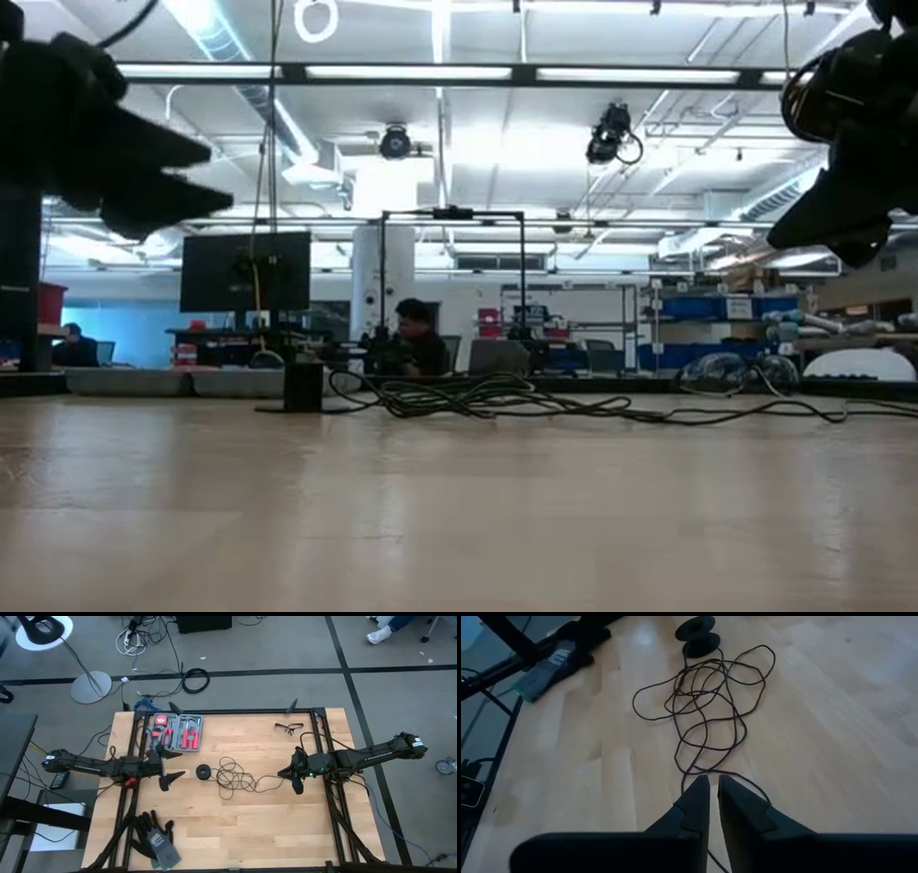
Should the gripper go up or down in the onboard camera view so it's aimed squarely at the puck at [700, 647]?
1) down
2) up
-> 2) up
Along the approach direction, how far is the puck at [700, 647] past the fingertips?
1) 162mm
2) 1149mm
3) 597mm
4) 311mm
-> 4) 311mm
